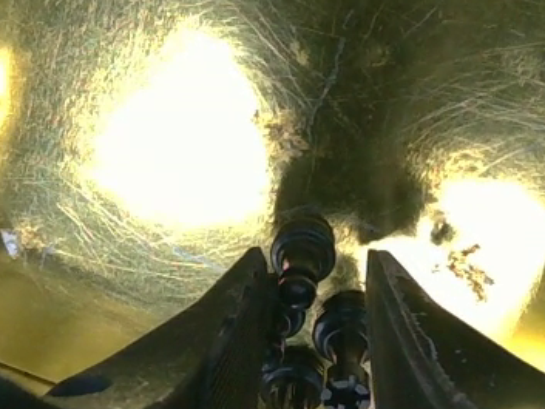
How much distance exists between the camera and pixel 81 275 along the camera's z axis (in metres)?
0.177

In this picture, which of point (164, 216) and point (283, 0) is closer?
point (283, 0)

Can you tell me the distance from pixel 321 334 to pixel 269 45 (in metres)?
0.069

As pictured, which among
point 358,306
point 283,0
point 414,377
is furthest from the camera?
point 358,306

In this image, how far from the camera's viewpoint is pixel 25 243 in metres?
0.175

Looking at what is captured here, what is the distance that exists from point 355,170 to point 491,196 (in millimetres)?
32

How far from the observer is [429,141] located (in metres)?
0.149

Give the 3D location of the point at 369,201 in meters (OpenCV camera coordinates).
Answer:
(0.023, -0.001, 0.158)

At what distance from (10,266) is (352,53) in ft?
0.343

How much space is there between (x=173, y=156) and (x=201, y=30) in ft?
0.101

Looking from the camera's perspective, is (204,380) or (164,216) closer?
(204,380)

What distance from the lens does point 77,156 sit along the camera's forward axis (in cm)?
16.3

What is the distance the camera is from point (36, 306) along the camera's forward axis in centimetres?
18.3

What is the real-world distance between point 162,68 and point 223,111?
16mm

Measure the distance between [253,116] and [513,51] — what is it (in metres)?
0.059

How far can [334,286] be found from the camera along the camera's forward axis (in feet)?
0.552

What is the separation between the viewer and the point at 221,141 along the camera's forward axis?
156mm

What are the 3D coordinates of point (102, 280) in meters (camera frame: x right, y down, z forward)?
(-0.043, 0.019, 0.177)

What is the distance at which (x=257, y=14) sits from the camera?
0.143m

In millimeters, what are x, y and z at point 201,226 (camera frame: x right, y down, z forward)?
(-17, 5, 166)

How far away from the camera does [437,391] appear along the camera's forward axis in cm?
7.0

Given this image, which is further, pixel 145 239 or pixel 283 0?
pixel 145 239

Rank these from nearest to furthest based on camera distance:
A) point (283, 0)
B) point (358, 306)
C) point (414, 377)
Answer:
point (414, 377)
point (283, 0)
point (358, 306)
